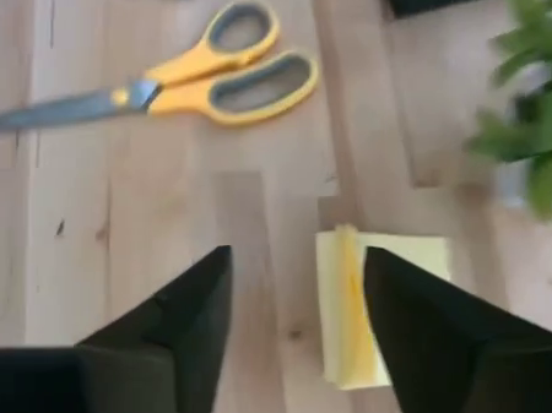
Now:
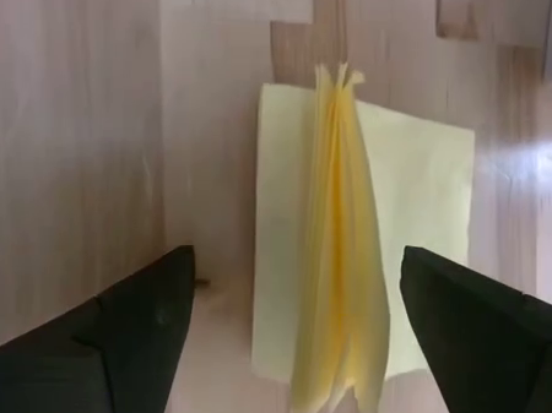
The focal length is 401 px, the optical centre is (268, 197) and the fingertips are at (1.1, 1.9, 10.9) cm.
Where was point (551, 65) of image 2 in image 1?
[498, 189]
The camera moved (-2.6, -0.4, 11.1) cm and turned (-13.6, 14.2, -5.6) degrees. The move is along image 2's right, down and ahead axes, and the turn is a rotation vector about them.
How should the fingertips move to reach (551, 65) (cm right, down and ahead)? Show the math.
Same point in image 1: (498, 189)
Lens distortion: small
Without the rotation = (498, 189) rotated by (13.6, -14.2, 5.6) degrees = (388, 114)
Parallax in x = 388 − 551 = -163 px
Pixels from centre = 388 − 268 = 120 px
Depth = (focal length × move right − pixels from centre × move ahead) ÷ parallax = (401 × (-2.6) − 120 × 11.1) ÷ (-163) = (-1042.6 − 1332) ÷ (-163) = -2374.6 ÷ (-163) = 14.6 cm
Right of the camera ≈ 10.5 cm
Down from the camera ≈ -4.8 cm
From the fingertips = (right, down, depth) − fingertips = (10.5, -4.8, 14.6) − (1.1, 1.9, 10.9) = (9.4, -6.7, 3.7) cm
Between the fingers? no
